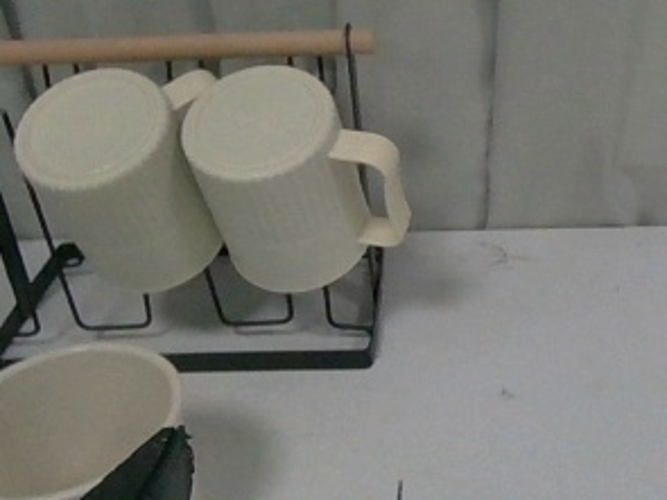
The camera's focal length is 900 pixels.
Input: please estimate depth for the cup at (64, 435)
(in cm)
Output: 44.1 cm or so.
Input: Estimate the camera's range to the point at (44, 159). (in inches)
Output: Looks like 17.1 in.
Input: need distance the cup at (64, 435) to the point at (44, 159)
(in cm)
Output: roughly 12.9 cm
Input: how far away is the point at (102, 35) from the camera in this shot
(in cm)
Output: Estimated at 56.9 cm.
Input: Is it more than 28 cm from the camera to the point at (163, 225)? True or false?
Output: True.
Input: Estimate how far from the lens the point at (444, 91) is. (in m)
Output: Roughly 0.569 m from the viewpoint.
